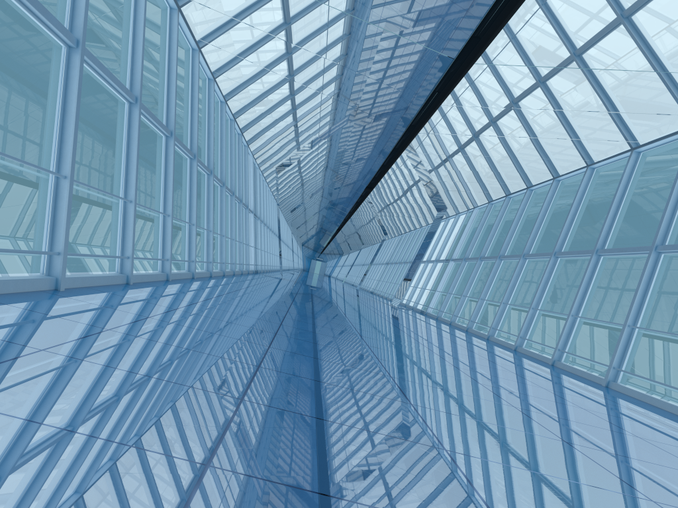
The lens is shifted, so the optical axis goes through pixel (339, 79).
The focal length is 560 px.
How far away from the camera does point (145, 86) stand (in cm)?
3028

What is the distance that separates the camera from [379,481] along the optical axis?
2.04 metres

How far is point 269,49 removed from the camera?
10074mm

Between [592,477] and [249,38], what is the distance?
26.8ft

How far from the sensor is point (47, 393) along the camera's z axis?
7.01 feet

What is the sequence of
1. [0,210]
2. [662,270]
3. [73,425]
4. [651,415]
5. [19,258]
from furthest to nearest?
1. [662,270]
2. [0,210]
3. [19,258]
4. [651,415]
5. [73,425]

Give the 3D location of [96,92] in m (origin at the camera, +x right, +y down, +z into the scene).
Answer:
(-13.73, 0.73, 31.81)

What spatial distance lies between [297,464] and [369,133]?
10.3m

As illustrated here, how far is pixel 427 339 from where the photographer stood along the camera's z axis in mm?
9300

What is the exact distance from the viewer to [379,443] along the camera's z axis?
253 centimetres

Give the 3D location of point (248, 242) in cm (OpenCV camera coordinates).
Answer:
(-328, 591, 2033)

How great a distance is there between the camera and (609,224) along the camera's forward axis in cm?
1126

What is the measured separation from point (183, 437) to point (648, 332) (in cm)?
3642

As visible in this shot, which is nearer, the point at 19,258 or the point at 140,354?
the point at 140,354

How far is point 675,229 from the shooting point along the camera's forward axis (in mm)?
34930

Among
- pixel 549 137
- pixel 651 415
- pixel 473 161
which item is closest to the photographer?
pixel 651 415

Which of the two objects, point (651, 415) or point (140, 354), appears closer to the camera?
point (140, 354)

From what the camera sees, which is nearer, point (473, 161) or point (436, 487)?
point (436, 487)

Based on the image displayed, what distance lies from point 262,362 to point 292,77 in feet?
24.5

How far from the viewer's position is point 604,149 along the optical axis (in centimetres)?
1189

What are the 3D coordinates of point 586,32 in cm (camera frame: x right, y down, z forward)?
(273, -52, 618)

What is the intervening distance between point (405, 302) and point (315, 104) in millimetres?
13556

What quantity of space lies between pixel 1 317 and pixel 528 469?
2.97 m
